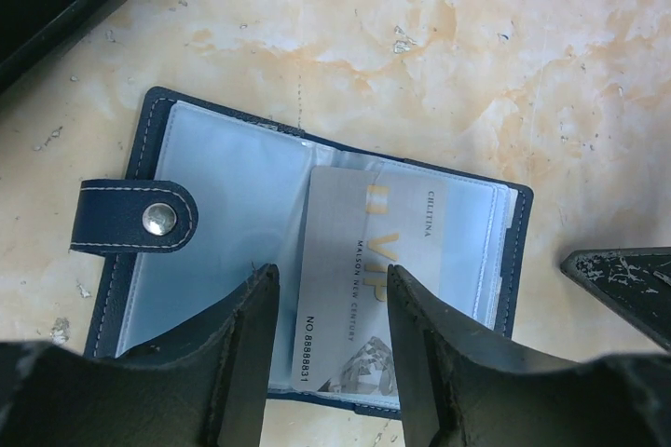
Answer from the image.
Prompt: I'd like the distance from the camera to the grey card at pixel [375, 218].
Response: ~15.5 cm

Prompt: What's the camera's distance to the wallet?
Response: ~14.7 cm

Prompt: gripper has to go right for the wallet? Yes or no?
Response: No

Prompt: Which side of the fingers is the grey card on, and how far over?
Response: 1.7 cm to the right

